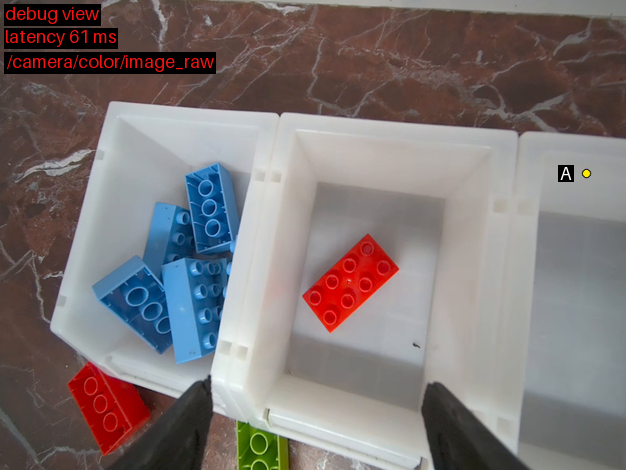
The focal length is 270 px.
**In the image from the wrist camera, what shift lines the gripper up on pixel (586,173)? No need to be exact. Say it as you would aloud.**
one hundred thirty-four millimetres to the right, then fifty-six millimetres up

